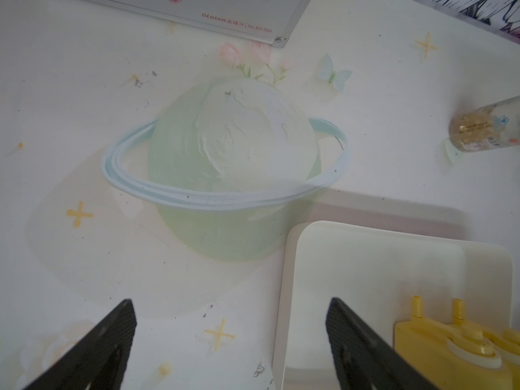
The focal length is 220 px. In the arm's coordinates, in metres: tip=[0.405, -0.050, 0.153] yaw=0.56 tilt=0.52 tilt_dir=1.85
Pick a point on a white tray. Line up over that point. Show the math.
White tray: pixel (371, 267)
Spot straight below the gripper: (213, 242)
Error right in the image ≈ 0.191 m
Error up in the image ≈ -0.035 m
Image right, in the arm's axes = (cos(yaw), sin(yaw)) = (cos(0.56), sin(0.56)) = (0.847, 0.531)
Image up, in the arm's axes = (-sin(yaw), cos(yaw)) = (-0.531, 0.847)
Move = error right × image right + error up × image up = 0.191 × (0.847, 0.531) + (-0.035) × (-0.531, 0.847) = (0.180, 0.072) m
New position = tip + move = (0.405, -0.050) + (0.180, 0.072) = (0.585, 0.022) m
Length of the move = √(0.180² + 0.072²) = 0.194 m
Lined up before the move (within 0.02 m)? 0.194 ≥ 0.02, so no
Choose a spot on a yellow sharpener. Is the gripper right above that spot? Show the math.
Yellow sharpener: pixel (458, 359)
Spot straight below the gripper: (213, 242)
Error right in the image ≈ 0.220 m
Error up in the image ≈ -0.095 m
Image right, in the arm's axes = (cos(yaw), sin(yaw)) = (cos(0.56), sin(0.56)) = (0.847, 0.531)
Image up, in the arm's axes = (-sin(yaw), cos(yaw)) = (-0.531, 0.847)
Move = error right × image right + error up × image up = 0.220 × (0.847, 0.531) + (-0.095) × (-0.531, 0.847) = (0.237, 0.036) m
New position = tip + move = (0.405, -0.050) + (0.237, 0.036) = (0.642, -0.014) m
Length of the move = √(0.237² + 0.036²) = 0.240 m
Lined up (within 0.02 m)? 0.240 ≥ 0.02, so no
